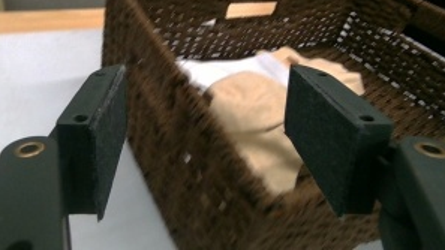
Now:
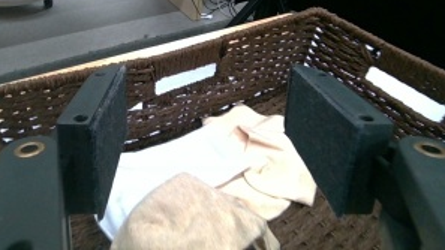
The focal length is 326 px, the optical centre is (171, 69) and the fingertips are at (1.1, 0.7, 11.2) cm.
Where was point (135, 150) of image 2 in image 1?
[202, 61]
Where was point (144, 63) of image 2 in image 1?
out of view
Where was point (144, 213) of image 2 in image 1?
[221, 86]
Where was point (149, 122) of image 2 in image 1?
[217, 37]
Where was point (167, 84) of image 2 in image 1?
[236, 10]
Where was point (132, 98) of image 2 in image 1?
[209, 13]
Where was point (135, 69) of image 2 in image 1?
out of view
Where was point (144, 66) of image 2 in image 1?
out of view
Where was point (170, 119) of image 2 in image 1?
[231, 43]
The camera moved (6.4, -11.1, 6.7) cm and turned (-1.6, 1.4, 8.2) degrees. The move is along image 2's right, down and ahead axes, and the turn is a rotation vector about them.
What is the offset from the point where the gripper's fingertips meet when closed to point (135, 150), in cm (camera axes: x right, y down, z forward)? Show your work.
Same point in image 1: (202, 61)
Lens distortion: small
With the camera's turn undone = (202, 61) rotated by (1.6, -1.4, -8.2) degrees = (192, 48)
Disparity in y = 48 − 150 = -102 px
Pixels from centre = 48 − 69 = -21 px
Depth = (focal length × move down − pixels from centre × move ahead) / disparity = (326 × (-11.1) − (-21) × 6.7) / (-102) = (-3618.6 − (-140.7)) / (-102) = -3477.9 / (-102) = 34.1 cm
Right of the camera = (x − centre x) × depth / focal length = (135 − 171) × 34.1 / 326 = -3.8 cm
Down from the camera = (y − centre y) × depth / focal length = (150 − 69) × 34.1 / 326 = 8.5 cm
From the fingertips = (right, down, depth) − fingertips = (-3.8, 8.5, 34.1) − (1.1, 0.7, 11.2) = (-4.9, 7.8, 22.9) cm
Would closing now pinch that exact spot? no
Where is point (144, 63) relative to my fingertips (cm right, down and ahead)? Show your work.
Same point in image 1: out of view, so can't triangulate
Depth by eye ≈ 30.6 cm
Right of the camera = (x − centre x) × depth / focal length = (144 − 171) × 30.6 / 326 = -2.5 cm
Down from the camera = (y − centre y) × depth / focal length = (63 − 69) × 30.6 / 326 = -0.6 cm
From the fingertips = (right, down, depth) − fingertips = (-2.5, -0.6, 30.6) − (1.1, 0.7, 11.2) = (-3.6, -1.3, 19.4) cm
Would closing now pinch that exact spot? no
